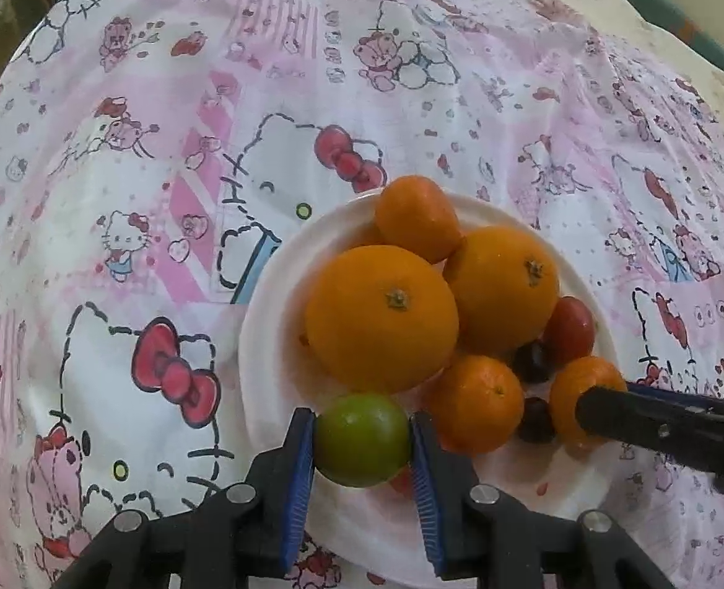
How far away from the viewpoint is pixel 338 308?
14.0cm

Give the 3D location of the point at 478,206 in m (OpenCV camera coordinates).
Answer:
(0.067, -0.051, 0.209)

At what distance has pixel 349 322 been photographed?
5.38 inches

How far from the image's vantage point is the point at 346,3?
0.306 meters

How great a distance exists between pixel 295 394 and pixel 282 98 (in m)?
0.194

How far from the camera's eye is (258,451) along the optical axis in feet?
0.407

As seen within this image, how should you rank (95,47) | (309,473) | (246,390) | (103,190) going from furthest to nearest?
(95,47) > (103,190) > (246,390) > (309,473)

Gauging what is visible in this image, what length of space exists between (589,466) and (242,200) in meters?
0.227

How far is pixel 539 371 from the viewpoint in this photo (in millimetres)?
180

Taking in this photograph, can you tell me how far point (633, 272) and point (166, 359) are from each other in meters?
0.293

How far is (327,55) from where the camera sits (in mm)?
273

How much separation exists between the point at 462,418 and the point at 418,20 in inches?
13.71

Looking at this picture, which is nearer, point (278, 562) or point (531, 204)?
point (278, 562)

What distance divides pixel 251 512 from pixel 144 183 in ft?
0.563

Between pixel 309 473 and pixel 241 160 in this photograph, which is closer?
pixel 309 473

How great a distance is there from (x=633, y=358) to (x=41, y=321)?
1.077ft

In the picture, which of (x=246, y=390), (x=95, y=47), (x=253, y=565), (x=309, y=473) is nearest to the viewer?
(x=253, y=565)

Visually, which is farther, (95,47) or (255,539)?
(95,47)

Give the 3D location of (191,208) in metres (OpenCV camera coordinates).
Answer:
(-0.086, -0.045, 0.177)

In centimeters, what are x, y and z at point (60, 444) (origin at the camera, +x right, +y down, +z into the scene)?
(-12.3, 5.8, 11.0)

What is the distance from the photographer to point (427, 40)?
28.3 cm

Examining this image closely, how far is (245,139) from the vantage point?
209 mm

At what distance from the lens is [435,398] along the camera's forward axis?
155mm
